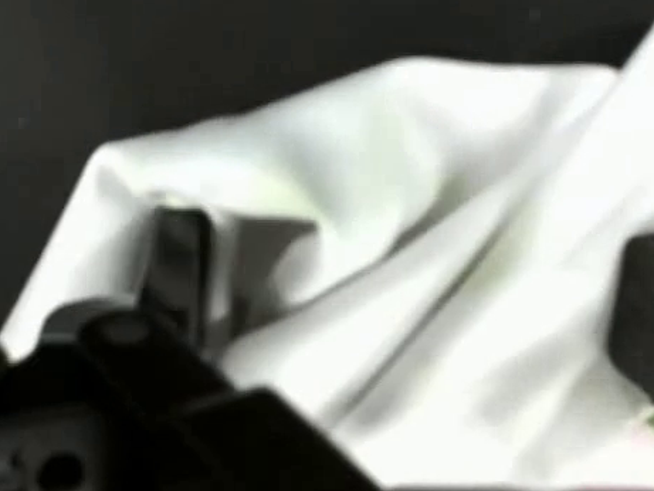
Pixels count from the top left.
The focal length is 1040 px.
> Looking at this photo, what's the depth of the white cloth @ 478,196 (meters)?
Roughly 0.157 meters.
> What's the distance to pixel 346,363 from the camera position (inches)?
The camera is 6.2 inches from pixel 346,363.
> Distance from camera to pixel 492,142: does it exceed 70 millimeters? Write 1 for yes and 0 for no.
1
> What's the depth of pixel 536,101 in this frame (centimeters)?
The camera is 15.3 centimeters from pixel 536,101.
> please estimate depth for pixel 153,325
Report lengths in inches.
It's roughly 4.8 inches from the lens.
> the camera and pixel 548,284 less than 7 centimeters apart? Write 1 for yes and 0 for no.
0
